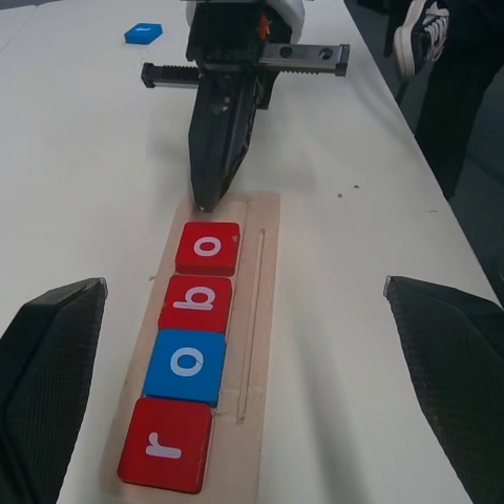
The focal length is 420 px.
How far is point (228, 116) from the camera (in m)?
0.221
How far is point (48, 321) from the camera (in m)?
0.074
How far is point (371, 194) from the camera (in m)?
0.244
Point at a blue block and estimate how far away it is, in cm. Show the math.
Pixel: (188, 357)
Edges: (152, 358), (222, 371)
Size in the image = √((222 - 152)² + (371 - 358)²) = 71 px
Physical size ≈ 3.0 cm
Depth = focal length · physical size / size in the image = 420 · 3.0 / 71 = 17.7 cm
